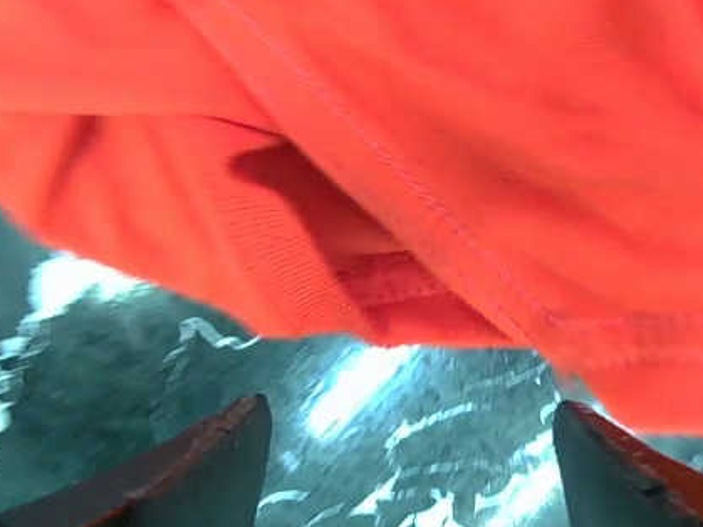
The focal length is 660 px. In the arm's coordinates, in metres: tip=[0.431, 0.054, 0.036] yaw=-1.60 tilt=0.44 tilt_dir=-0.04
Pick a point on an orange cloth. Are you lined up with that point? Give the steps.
Orange cloth: pixel (353, 78)
Spot straight below the gripper: (412, 369)
Offset right in the picture: about -0.012 m
Offset up in the picture: about 0.073 m
Picture right, in the arm's axes = (cos(yaw), sin(yaw)) = (cos(-1.60), sin(-1.60)) = (-0.029, -1.000)
Picture up, in the arm's axes = (-sin(yaw), cos(yaw)) = (1.000, -0.029)
Move = offset right * picture right + offset up * picture up = -0.012 * (-0.029, -1.000) + 0.073 * (1.000, -0.029) = (0.073, 0.010) m
New position = tip + move = (0.431, 0.054) + (0.073, 0.010) = (0.504, 0.064) m
Distance to move = sqrt(0.073^2 + 0.010^2) = 0.074 m
Lined up (within 0.02 m)? 0.074 >= 0.02, so no
